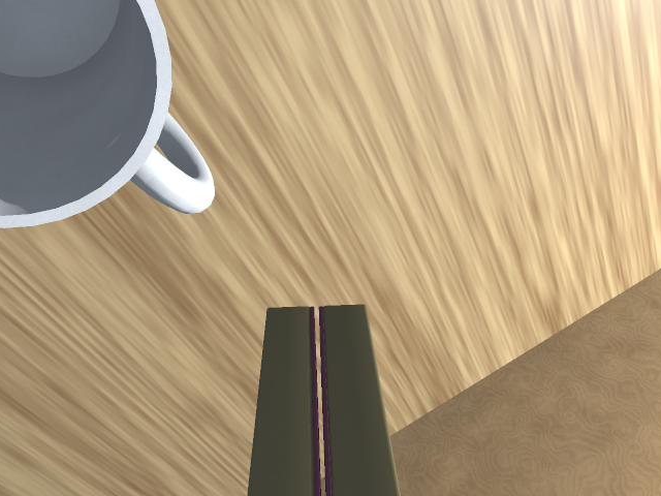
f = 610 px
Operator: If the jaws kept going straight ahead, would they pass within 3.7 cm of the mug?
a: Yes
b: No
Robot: b: No
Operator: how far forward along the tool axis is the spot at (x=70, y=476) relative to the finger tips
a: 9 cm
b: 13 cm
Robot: a: 9 cm
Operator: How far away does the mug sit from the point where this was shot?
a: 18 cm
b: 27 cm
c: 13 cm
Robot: a: 18 cm
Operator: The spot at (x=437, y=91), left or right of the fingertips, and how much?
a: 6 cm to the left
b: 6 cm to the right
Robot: b: 6 cm to the right
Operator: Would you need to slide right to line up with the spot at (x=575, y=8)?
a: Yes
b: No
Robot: a: Yes
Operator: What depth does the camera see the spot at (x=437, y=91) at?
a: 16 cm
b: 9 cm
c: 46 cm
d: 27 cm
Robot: d: 27 cm
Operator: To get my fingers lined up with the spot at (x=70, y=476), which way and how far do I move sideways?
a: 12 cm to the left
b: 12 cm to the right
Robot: a: 12 cm to the left
